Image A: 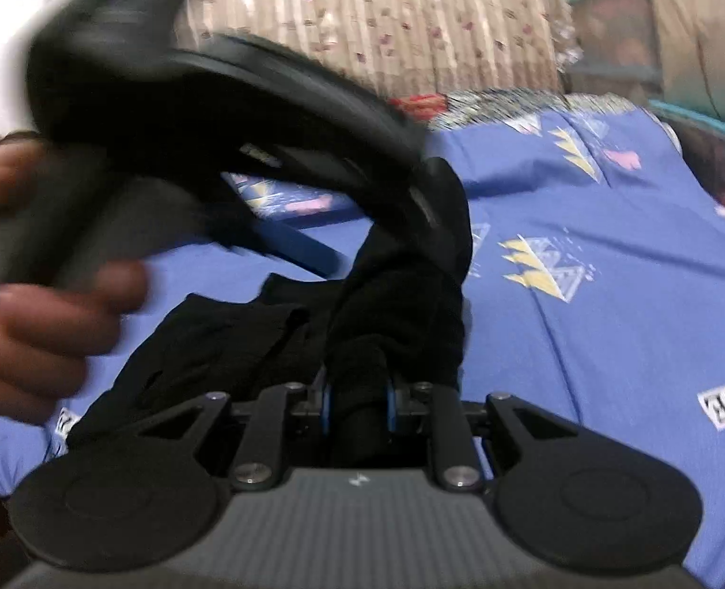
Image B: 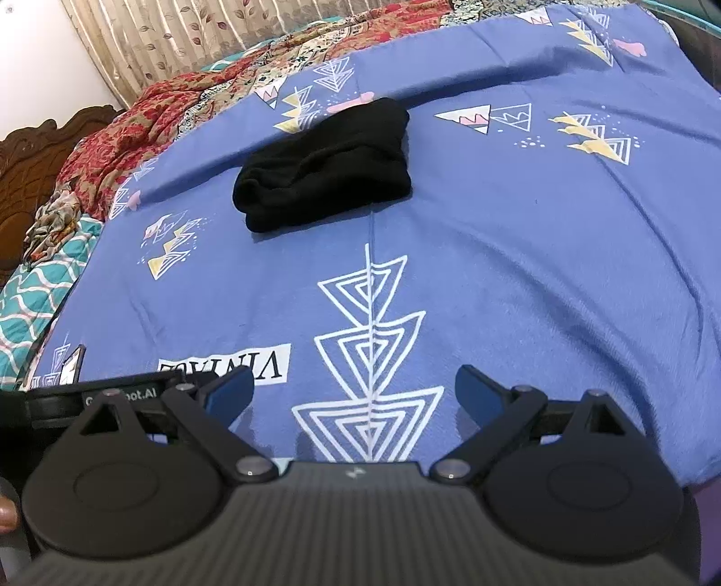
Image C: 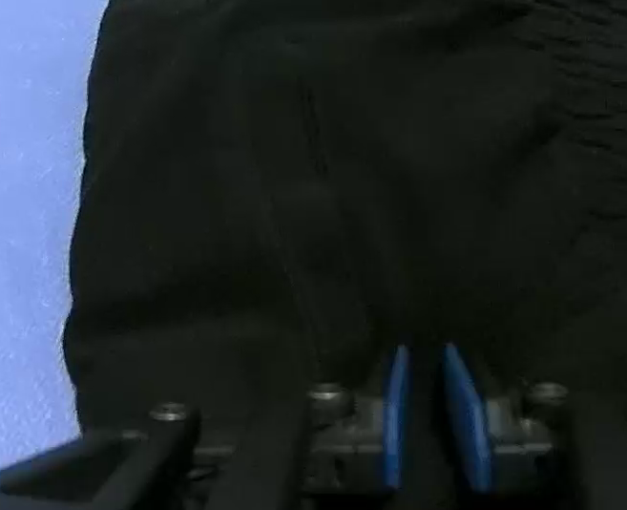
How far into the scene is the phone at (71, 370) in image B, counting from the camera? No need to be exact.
357 millimeters

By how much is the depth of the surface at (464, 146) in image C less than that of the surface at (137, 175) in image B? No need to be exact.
564 millimeters

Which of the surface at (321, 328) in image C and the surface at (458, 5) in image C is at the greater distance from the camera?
the surface at (458, 5) in image C

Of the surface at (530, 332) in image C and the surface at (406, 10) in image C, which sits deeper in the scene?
the surface at (406, 10) in image C

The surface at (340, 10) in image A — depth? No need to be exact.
990 millimeters

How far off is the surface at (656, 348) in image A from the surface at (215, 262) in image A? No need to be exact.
590 millimeters

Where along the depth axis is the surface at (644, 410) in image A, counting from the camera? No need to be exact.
170 millimeters

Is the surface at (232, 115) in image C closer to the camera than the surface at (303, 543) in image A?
no

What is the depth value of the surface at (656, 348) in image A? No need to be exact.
203 millimeters

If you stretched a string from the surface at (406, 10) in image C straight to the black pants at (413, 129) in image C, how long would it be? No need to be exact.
43 millimeters

